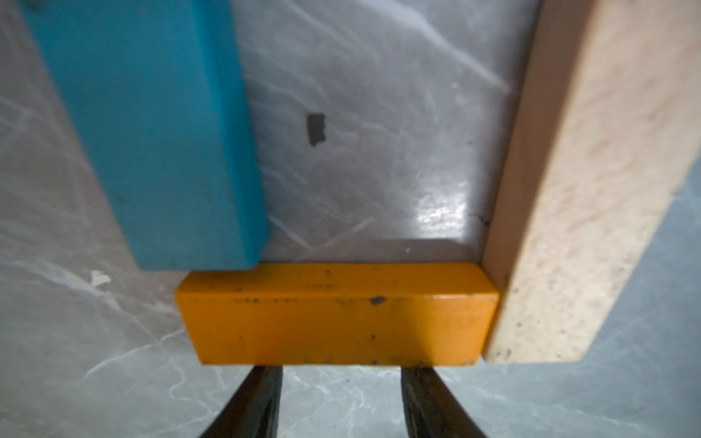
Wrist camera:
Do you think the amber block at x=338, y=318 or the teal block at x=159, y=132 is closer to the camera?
teal block
